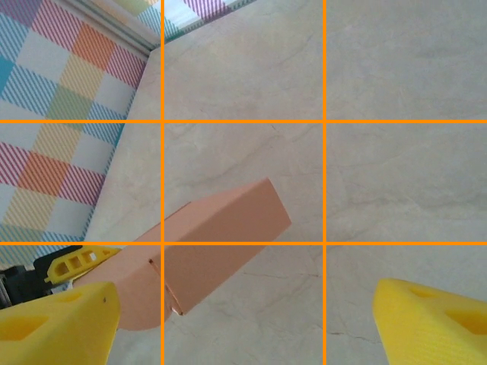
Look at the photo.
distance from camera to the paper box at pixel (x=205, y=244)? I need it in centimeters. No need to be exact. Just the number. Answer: 18
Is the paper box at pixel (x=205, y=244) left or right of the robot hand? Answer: left
